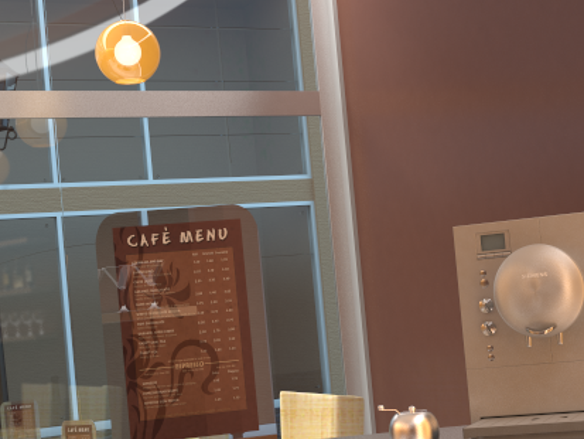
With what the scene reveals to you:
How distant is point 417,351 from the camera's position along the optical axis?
670 centimetres

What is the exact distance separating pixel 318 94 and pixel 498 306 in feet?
18.4

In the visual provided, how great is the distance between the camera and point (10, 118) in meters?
6.68

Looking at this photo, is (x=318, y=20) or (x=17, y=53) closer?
(x=17, y=53)

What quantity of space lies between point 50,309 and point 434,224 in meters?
2.05

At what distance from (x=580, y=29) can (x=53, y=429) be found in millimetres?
3390

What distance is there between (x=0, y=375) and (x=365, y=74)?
101 inches

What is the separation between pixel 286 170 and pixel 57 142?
1.31 meters

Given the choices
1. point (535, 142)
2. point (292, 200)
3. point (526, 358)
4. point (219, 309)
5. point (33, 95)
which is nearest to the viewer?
point (526, 358)

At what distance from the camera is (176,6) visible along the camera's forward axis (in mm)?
7113

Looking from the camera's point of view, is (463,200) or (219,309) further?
(463,200)

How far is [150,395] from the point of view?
1991mm

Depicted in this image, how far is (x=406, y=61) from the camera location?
6662 mm

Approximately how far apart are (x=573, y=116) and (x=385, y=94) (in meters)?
1.82

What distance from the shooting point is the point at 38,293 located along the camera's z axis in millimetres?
6638

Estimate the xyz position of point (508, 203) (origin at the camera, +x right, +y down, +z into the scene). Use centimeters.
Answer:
(101, -8, 578)

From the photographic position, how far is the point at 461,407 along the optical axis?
630cm

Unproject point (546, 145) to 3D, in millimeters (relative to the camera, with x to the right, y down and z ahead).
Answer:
(1115, -326, 5447)

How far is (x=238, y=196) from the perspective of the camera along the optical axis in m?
7.13

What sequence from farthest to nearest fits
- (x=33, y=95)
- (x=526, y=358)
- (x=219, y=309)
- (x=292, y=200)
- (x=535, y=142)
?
(x=292, y=200) > (x=33, y=95) > (x=535, y=142) > (x=219, y=309) > (x=526, y=358)

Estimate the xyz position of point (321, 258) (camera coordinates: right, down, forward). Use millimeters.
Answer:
(174, 227, 7291)

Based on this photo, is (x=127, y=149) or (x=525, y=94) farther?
(x=127, y=149)

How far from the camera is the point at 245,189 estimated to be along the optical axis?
7153 millimetres
